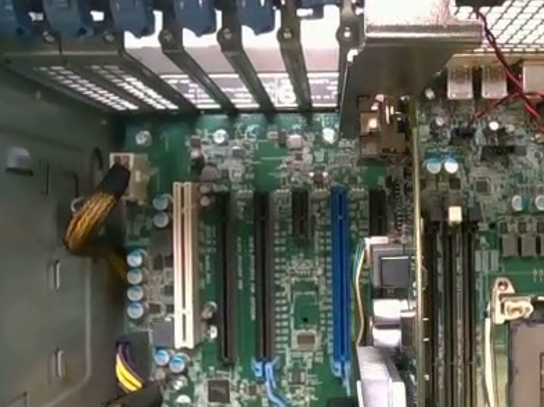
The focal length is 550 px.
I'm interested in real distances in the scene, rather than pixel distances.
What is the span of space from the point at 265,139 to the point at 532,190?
149mm

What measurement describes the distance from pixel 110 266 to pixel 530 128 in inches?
9.40

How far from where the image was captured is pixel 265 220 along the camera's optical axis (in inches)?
11.51

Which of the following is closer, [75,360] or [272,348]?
[75,360]

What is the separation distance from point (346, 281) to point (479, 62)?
0.434 ft

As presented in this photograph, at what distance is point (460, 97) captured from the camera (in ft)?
0.898

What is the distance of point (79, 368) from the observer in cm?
26.8

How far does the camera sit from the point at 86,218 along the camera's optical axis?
238 mm

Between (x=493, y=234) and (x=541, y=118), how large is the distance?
0.069 meters

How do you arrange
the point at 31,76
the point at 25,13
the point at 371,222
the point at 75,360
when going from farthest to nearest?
the point at 371,222
the point at 75,360
the point at 31,76
the point at 25,13

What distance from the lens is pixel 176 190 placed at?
0.957 ft

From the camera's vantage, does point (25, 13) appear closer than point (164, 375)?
Yes

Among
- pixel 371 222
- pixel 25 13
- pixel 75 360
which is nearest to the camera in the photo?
pixel 25 13

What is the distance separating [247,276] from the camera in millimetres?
300

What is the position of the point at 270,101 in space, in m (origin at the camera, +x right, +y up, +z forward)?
(0.000, 0.052, 0.281)

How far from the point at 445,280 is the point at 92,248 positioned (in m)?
0.180

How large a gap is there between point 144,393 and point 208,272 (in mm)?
79

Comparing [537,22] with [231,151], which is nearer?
[537,22]

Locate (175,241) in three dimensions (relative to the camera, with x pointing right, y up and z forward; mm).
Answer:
(-50, -20, 293)

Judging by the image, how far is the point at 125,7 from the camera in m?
0.181

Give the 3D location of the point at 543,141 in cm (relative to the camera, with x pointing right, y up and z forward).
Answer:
(14.7, 3.4, 28.1)

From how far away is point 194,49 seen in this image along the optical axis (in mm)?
195

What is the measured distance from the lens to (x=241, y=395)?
29.7 cm
